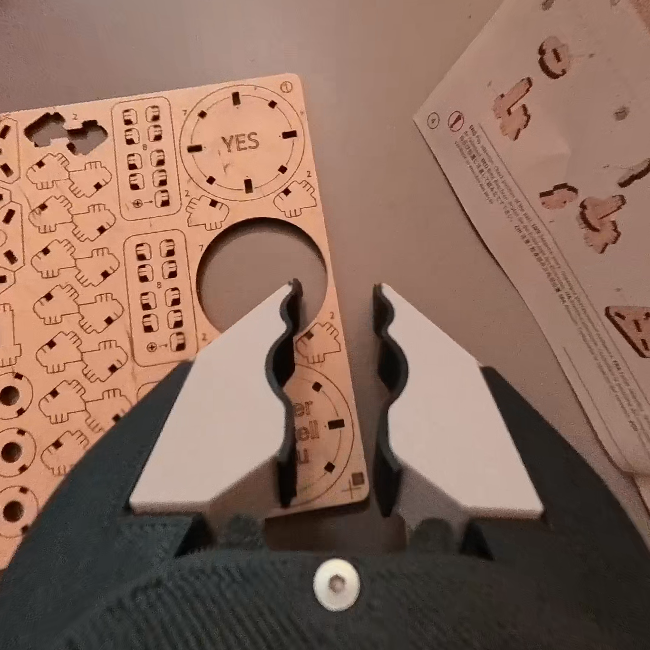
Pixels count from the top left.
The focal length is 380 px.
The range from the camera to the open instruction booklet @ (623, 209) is 12.0 centimeters.
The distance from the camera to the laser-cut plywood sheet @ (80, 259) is 16.1 centimeters.
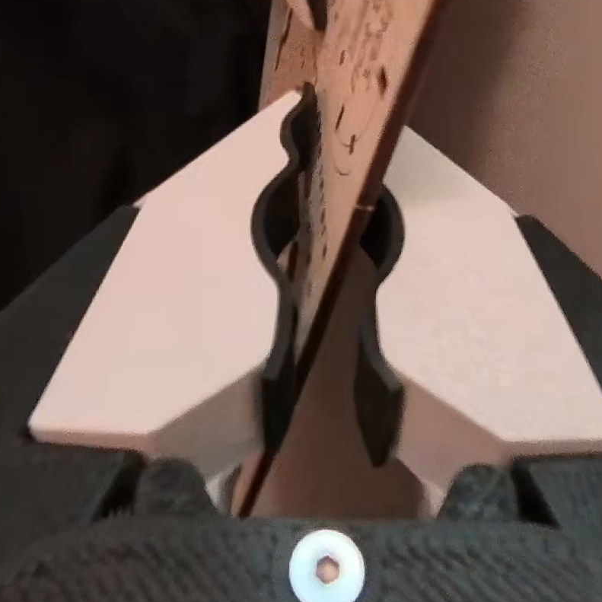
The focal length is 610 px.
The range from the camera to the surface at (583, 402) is 7.1 centimeters.
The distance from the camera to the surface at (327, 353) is 28.7 centimeters.
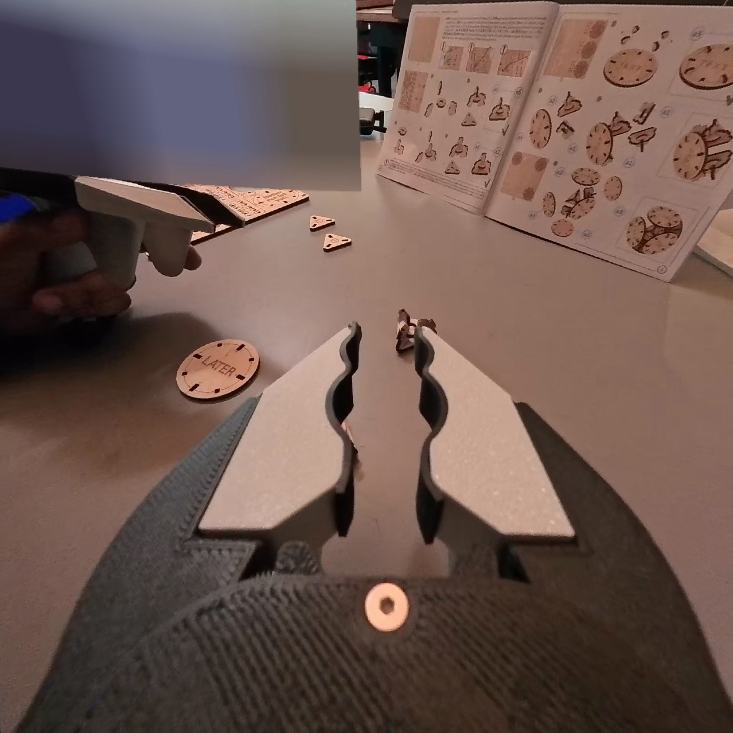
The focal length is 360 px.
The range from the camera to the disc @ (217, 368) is 24.6 centimeters.
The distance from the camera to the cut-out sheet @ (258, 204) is 41.4 centimeters.
